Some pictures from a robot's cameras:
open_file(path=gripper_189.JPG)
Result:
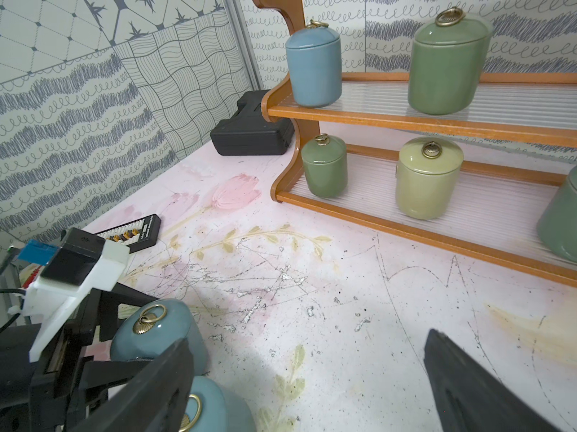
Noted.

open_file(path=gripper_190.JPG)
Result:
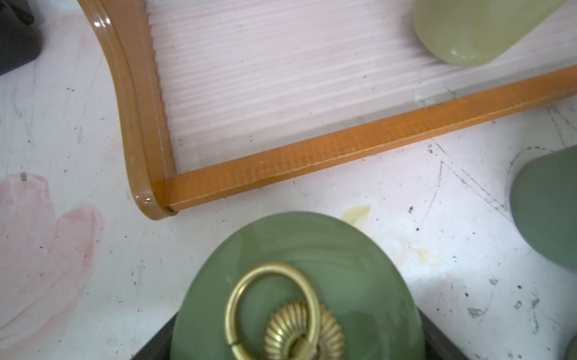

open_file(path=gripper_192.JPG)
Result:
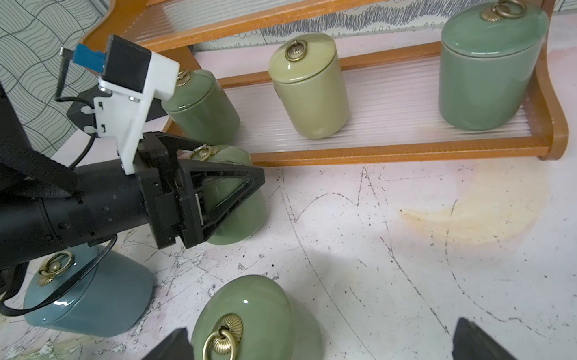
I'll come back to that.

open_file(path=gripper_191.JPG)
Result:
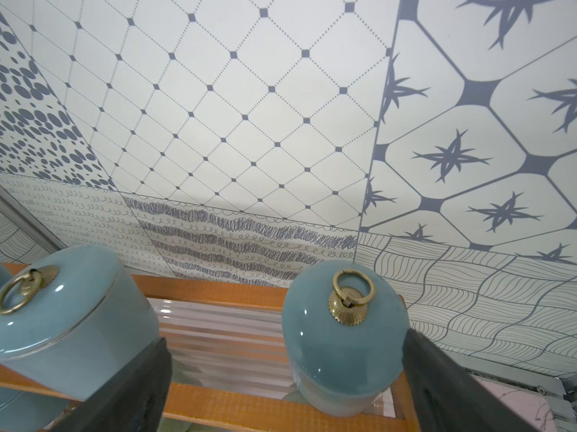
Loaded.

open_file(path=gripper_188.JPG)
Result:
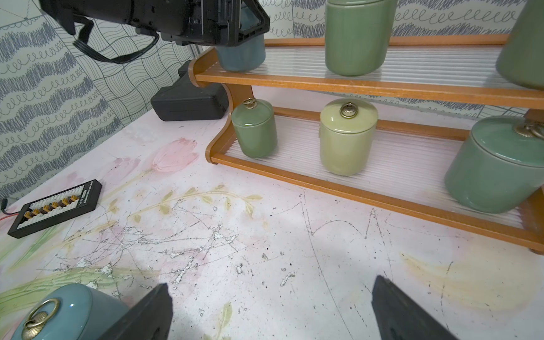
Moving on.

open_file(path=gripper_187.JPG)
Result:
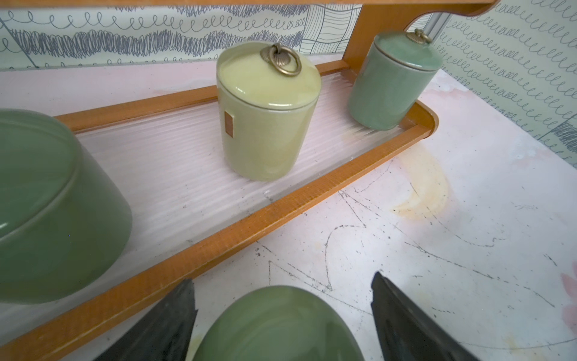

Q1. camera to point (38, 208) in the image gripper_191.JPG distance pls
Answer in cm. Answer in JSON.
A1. {"answer_cm": 56.7}

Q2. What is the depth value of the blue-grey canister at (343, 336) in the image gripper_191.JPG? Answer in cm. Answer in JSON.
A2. {"answer_cm": 13.0}

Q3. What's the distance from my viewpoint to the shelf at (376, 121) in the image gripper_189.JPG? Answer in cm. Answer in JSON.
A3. {"answer_cm": 29.1}

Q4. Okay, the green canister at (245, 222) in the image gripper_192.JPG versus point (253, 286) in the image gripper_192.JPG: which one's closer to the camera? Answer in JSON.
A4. {"answer": "point (253, 286) in the image gripper_192.JPG"}

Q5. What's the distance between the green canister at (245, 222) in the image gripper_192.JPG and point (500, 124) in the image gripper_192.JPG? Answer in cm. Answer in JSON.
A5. {"answer_cm": 27.6}

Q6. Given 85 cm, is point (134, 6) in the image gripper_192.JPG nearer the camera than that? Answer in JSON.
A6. {"answer": true}

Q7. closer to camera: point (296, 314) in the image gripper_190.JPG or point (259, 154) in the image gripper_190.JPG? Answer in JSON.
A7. {"answer": "point (296, 314) in the image gripper_190.JPG"}

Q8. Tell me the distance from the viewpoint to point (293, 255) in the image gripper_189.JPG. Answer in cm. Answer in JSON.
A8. {"answer_cm": 38.6}

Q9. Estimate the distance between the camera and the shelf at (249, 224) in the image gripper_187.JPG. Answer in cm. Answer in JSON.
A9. {"answer_cm": 16.5}

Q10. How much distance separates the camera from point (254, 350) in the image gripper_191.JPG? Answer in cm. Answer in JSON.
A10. {"answer_cm": 33.7}

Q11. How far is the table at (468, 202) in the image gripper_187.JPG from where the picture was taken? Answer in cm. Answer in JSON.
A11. {"answer_cm": 25.6}

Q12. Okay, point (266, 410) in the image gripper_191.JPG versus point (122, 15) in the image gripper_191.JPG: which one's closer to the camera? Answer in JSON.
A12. {"answer": "point (266, 410) in the image gripper_191.JPG"}

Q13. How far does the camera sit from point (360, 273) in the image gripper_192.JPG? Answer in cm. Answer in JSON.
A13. {"answer_cm": 24.9}

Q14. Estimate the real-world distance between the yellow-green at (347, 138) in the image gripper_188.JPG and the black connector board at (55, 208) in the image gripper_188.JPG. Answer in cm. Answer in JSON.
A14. {"answer_cm": 54.3}

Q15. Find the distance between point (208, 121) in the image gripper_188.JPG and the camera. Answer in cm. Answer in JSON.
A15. {"answer_cm": 54.8}

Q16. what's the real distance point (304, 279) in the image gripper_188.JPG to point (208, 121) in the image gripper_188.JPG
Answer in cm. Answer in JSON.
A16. {"answer_cm": 42.8}

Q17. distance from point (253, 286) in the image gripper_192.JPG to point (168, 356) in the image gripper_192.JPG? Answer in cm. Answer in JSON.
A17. {"answer_cm": 10.7}

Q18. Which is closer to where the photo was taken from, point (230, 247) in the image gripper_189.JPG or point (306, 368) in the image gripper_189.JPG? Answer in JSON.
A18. {"answer": "point (306, 368) in the image gripper_189.JPG"}

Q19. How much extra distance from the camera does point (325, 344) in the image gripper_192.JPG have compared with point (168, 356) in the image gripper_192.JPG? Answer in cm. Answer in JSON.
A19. {"answer_cm": 14.1}

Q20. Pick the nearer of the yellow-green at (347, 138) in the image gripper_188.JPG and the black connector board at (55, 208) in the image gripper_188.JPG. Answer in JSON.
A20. {"answer": "yellow-green"}

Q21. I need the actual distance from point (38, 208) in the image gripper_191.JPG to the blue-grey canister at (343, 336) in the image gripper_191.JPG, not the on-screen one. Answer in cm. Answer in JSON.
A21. {"answer_cm": 76.5}

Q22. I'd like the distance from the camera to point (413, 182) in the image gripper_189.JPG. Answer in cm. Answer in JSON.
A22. {"answer_cm": 31.9}

